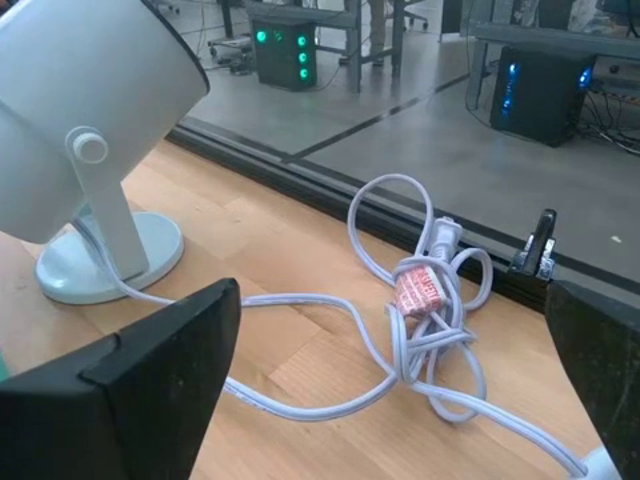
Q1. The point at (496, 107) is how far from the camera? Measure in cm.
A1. ~267.7cm.

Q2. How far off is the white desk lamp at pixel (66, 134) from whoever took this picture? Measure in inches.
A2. ~9.9in.

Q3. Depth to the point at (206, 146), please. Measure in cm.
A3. ~48.5cm.

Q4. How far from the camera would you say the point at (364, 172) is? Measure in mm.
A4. ~2322mm.

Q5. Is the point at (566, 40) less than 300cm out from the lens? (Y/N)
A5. Y.

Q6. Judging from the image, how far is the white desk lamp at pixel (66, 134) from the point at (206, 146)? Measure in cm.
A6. ~23.7cm.

